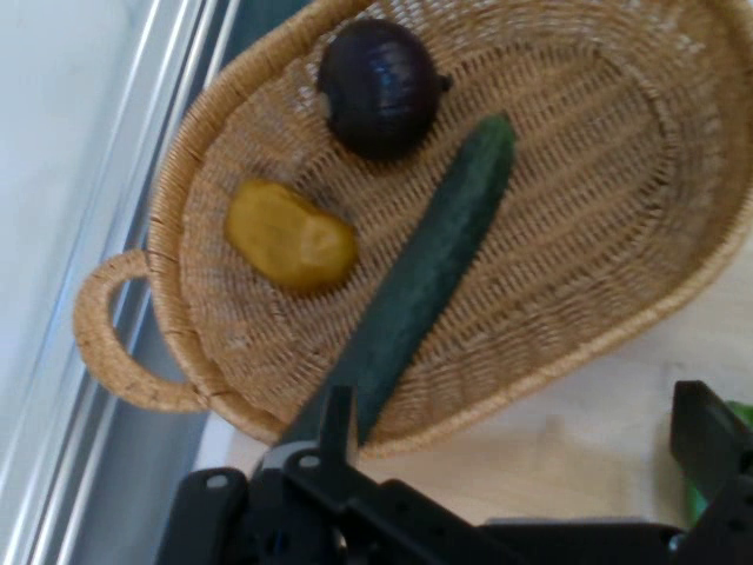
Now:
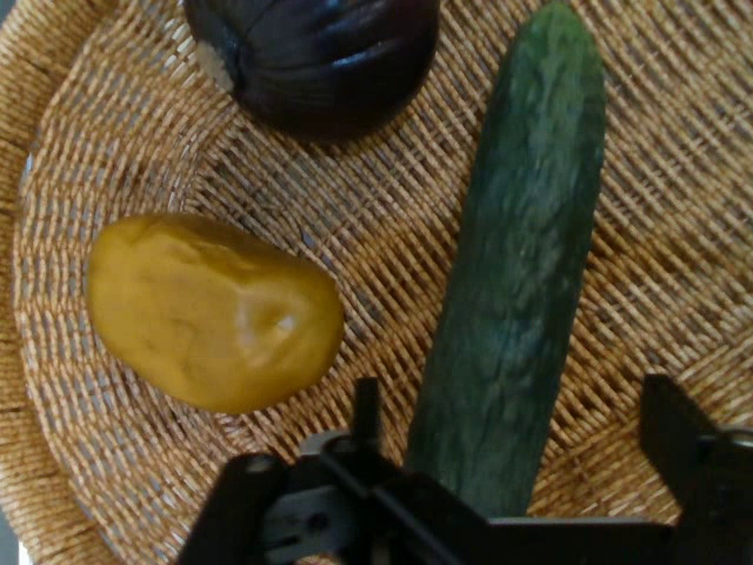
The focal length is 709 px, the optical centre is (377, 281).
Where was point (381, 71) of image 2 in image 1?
[404, 122]
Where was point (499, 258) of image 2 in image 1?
[439, 217]
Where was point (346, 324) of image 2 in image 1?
[358, 264]
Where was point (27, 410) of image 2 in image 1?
[177, 263]
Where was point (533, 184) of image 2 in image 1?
[464, 187]
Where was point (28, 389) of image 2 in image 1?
[180, 254]
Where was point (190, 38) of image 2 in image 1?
[313, 99]
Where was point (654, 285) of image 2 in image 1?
[525, 268]
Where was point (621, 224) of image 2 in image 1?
[515, 234]
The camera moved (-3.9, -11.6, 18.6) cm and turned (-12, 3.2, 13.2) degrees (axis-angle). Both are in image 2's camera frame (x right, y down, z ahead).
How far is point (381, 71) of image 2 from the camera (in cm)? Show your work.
In image 1: (404, 122)
Lens distortion: small
Corrected for the turn = (404, 122) rotated by (12, -3.2, -13.2) degrees = (307, -41)
Disparity in y = -41 - 71 = -112 px
Pixels from centre = -41 - 281 = -322 px
Depth = (focal length · move down - pixels from centre · move ahead) / disparity = (709 · (-11.6) - (-322) · 18.6) / (-112) = (-8224.4 - (-5989.2)) / (-112) = -2235.2 / (-112) = 20.0 cm
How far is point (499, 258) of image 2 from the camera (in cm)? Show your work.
In image 1: (439, 217)
Lens distortion: small
Corrected for the turn = (439, 217) rotated by (12, -3.2, -13.2) degrees = (367, 55)
Disparity in y = 55 - 258 = -203 px
Pixels from centre = 55 - 281 = -226 px
Depth = (focal length · move down - pixels from centre · move ahead) / disparity = (709 · (-11.6) - (-226) · 18.6) / (-203) = (-8224.4 - (-4203.6)) / (-203) = -4020.8 / (-203) = 19.8 cm
